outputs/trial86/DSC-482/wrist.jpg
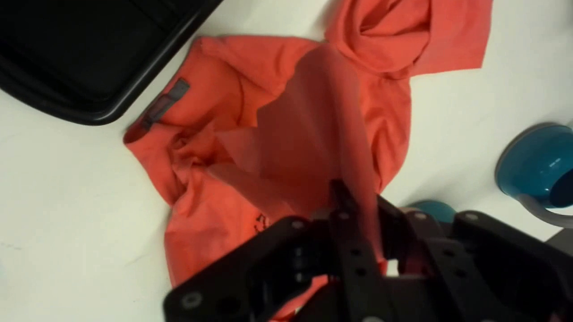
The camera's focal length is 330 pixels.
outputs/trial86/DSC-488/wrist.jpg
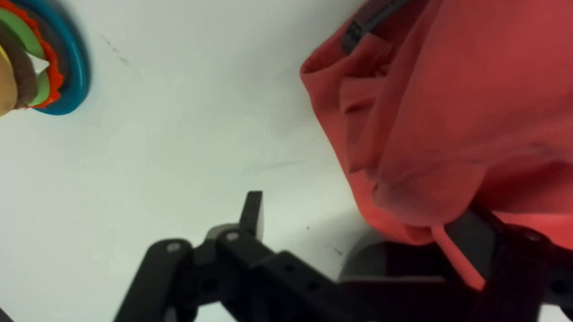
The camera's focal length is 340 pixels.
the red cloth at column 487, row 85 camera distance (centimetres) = 11
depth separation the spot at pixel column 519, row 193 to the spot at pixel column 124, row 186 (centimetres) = 17
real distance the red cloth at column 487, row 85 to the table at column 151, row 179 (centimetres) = 25
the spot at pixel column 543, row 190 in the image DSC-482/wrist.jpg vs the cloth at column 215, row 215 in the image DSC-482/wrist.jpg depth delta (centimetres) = 10
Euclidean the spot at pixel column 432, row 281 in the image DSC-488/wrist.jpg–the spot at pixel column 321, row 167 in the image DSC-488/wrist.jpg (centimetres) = 13
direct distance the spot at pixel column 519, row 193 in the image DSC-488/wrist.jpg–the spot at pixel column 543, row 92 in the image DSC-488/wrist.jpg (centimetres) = 4
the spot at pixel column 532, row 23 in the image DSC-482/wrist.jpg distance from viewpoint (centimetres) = 39
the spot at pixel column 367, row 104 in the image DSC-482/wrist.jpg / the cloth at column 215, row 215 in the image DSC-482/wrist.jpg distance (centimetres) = 21
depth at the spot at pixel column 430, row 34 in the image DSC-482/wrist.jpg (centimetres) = 33
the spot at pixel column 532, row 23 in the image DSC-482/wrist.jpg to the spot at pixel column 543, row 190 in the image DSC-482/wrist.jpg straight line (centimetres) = 22
